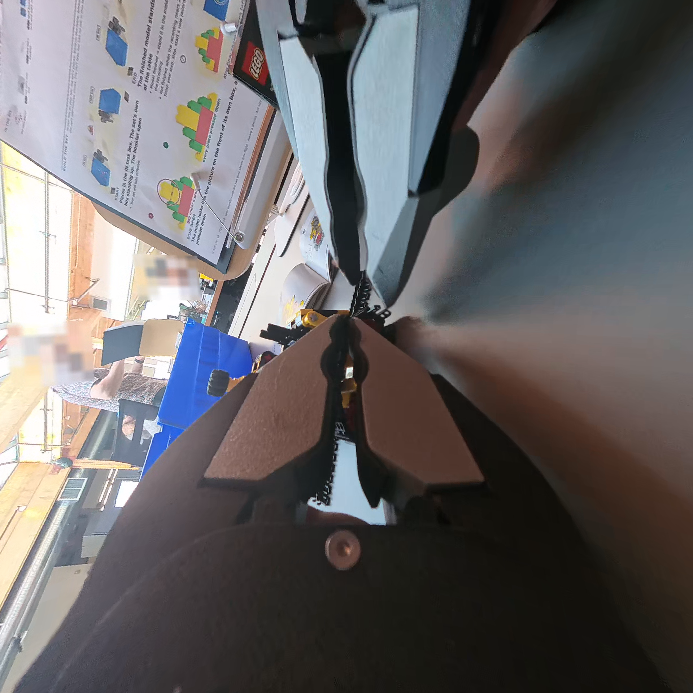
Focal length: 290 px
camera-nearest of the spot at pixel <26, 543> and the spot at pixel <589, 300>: spot at pixel <589, 300>
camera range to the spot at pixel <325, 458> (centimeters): 7.6
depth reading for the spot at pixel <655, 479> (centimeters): 6.7
